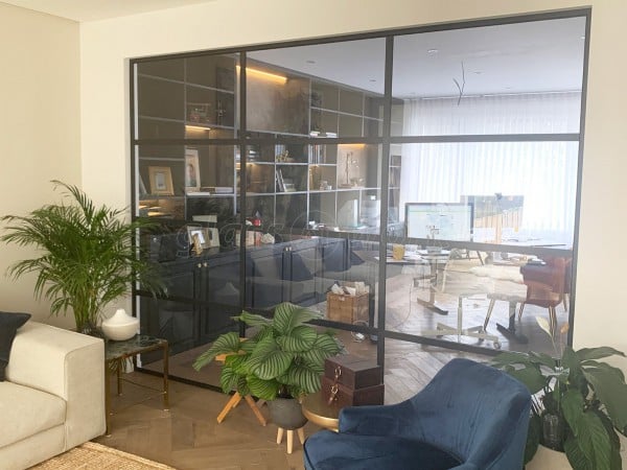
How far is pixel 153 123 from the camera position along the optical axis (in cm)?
470

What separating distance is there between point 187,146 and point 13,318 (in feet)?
5.37

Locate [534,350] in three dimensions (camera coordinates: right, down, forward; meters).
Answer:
(1.18, 0.62, 3.41)

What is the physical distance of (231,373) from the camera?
3611 millimetres

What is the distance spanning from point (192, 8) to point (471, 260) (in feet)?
8.16

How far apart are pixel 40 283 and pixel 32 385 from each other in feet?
3.37

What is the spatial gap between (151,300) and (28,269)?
894mm

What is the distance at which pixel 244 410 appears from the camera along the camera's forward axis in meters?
4.25

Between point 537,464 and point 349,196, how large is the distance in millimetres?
1819

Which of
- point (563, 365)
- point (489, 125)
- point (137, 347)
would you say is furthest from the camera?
point (137, 347)

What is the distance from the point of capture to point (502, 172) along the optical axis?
3.44 m

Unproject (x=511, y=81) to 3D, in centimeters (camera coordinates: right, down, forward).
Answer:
(104, -80, 334)

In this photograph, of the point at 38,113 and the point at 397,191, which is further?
the point at 38,113

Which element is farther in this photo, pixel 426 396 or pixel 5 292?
pixel 5 292

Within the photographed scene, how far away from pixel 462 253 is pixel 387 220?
0.49 meters

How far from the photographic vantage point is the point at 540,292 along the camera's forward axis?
3389 mm

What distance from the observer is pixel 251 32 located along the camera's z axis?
4.07 metres

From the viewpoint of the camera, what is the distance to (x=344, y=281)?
4.00 meters

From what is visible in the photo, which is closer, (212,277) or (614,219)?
(614,219)

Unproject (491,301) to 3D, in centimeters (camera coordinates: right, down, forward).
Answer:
(99, 37, 354)

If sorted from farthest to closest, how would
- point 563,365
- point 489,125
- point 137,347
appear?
point 137,347
point 489,125
point 563,365

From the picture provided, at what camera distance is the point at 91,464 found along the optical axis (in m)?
3.46

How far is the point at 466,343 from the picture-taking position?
359 centimetres
